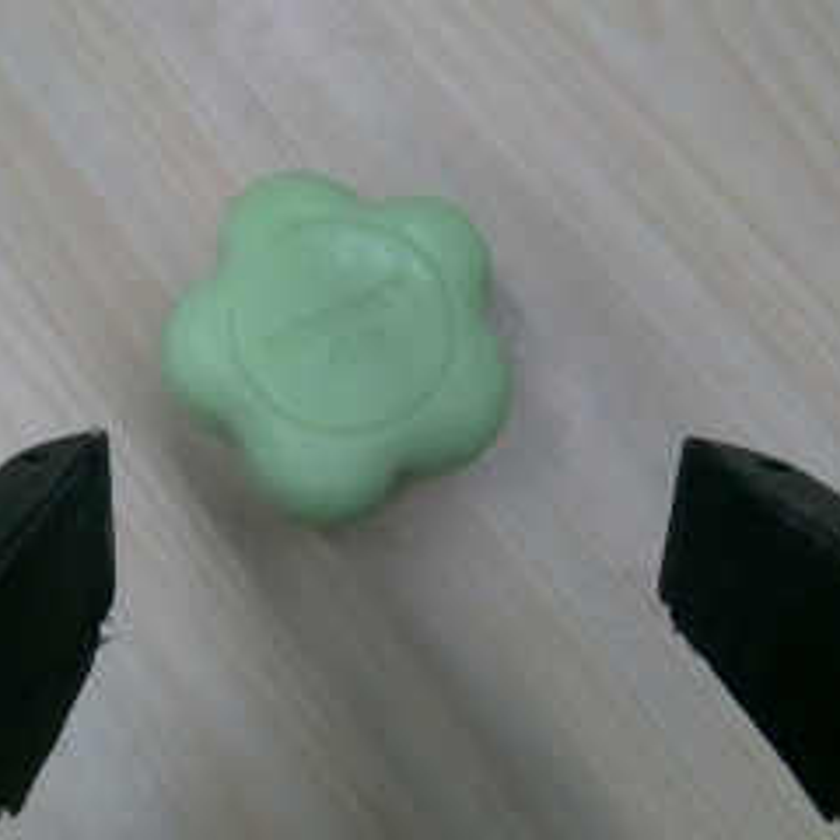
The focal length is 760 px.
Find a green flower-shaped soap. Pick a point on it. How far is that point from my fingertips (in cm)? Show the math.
Where the fingertips would meet: pixel (374, 463), depth: about 11.2 cm
Green flower-shaped soap: pixel (334, 362), depth: about 13.1 cm
Forward = object depth - fingertip depth = 13.1 - 11.2 = 1.9 cm
Right of the fingertips: about -0.5 cm
Down from the fingertips: about -1.6 cm
Distance = sqrt(forward^2 + right^2 + down^2) = sqrt(1.9^2 + (-0.5)^2 + (-1.6)^2) = 2.5 cm
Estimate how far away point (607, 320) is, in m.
0.172
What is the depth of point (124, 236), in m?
0.169
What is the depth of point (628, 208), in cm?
17.5
